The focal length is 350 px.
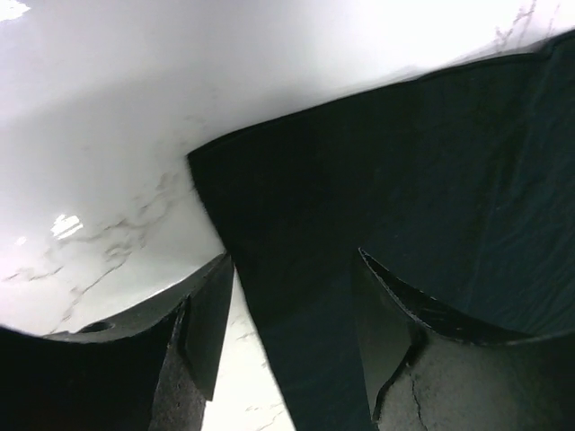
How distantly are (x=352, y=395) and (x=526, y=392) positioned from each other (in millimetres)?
251

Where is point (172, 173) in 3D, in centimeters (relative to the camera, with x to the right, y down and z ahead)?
(-4.2, -1.5, 12.3)

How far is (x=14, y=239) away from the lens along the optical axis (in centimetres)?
11.0

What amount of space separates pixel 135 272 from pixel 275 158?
70 mm

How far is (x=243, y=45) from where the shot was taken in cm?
11.3

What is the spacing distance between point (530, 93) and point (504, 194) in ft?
0.22

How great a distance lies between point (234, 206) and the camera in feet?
0.46

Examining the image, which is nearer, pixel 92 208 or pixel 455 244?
pixel 92 208

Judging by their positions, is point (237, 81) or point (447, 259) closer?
point (237, 81)

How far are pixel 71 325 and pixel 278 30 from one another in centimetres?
13.2

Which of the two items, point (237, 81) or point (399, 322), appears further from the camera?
point (237, 81)

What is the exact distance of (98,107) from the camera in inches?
4.06

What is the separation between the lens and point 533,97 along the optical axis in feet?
0.64

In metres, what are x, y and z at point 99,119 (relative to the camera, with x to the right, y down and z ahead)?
(-0.058, -0.029, 0.105)

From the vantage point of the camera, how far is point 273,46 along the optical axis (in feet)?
0.39

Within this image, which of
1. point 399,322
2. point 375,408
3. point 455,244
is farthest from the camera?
point 455,244

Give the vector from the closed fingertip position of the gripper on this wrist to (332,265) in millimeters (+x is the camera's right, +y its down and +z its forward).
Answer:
(23, 7, 36)

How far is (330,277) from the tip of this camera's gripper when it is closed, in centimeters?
4.7

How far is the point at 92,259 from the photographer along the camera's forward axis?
4.90 inches

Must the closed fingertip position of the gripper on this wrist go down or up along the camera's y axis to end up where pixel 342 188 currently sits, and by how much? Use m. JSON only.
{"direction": "up", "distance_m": 0.032}

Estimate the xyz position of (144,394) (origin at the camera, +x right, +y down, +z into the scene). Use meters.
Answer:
(-0.027, 0.033, 0.064)

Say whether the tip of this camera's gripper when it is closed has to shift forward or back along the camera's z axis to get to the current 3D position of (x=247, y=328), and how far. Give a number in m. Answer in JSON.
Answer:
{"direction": "forward", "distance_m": 0.030}

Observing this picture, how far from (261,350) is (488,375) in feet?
0.52

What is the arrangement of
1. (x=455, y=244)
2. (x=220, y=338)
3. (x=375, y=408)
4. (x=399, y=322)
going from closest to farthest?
(x=399, y=322) < (x=375, y=408) < (x=220, y=338) < (x=455, y=244)

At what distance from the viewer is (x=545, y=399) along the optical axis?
40 mm

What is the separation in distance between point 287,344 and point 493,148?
0.534 feet

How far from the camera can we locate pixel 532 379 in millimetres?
42
